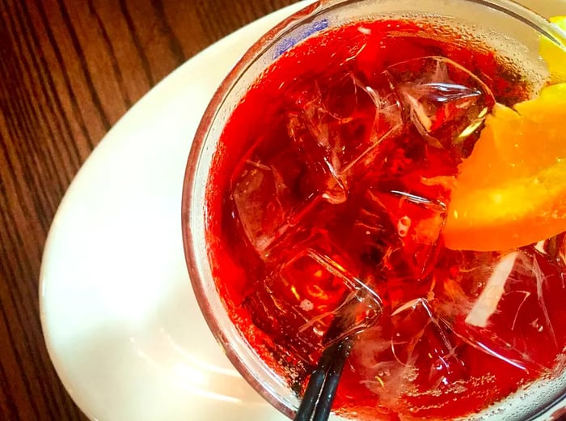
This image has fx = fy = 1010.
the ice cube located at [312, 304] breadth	2.4 centimetres
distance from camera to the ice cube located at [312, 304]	21.8 centimetres
